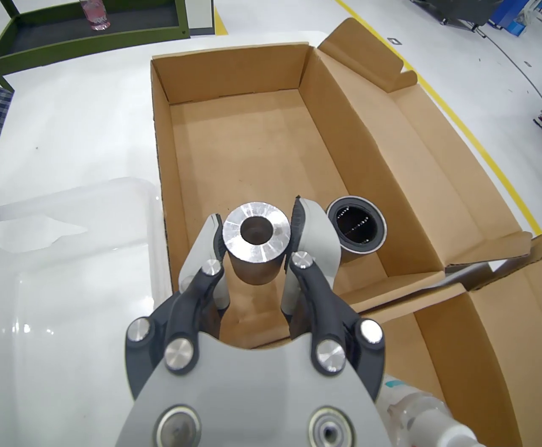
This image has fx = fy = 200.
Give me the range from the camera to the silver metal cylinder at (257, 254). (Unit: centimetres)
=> Roughly 10.4 centimetres
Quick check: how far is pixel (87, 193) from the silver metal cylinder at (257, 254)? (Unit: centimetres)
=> Roughly 12.2 centimetres
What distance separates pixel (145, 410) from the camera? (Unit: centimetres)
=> Roughly 4.6 centimetres
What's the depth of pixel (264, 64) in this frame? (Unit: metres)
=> Roughly 0.273 metres
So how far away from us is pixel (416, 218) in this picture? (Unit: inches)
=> Roughly 6.8 inches
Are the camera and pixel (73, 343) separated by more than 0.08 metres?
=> Yes
